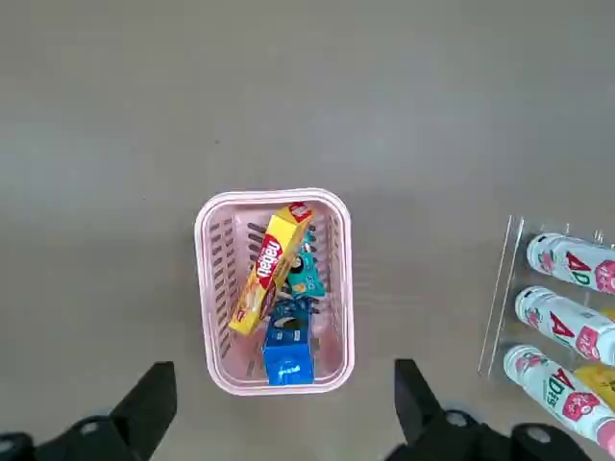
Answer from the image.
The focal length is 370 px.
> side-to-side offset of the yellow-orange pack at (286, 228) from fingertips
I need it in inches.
Best guess: 0.9 in to the left.
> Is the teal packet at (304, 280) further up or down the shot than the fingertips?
The teal packet at (304, 280) is further up in the shot.
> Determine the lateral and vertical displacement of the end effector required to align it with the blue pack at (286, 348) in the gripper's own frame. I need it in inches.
Go 0.8 in to the left and 5.0 in down.
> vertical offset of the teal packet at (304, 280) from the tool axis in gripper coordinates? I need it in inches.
Move the gripper 3.0 in down.
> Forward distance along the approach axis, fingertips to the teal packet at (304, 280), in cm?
Estimated 44.1 cm.
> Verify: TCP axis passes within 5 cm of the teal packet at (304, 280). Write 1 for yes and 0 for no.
0
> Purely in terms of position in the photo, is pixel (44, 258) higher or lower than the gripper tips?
Pixel (44, 258) is higher in the photo.
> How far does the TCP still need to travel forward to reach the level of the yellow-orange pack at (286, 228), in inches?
13.6 in.
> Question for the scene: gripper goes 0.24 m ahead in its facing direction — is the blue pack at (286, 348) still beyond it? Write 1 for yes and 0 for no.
1
